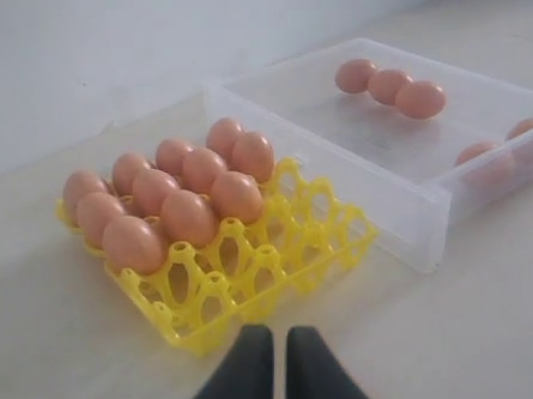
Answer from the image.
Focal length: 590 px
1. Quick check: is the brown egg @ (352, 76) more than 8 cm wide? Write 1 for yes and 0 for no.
0
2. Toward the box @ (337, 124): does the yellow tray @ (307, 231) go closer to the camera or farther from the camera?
farther
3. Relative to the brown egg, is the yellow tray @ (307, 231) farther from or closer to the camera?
closer
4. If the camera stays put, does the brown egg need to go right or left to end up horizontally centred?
left
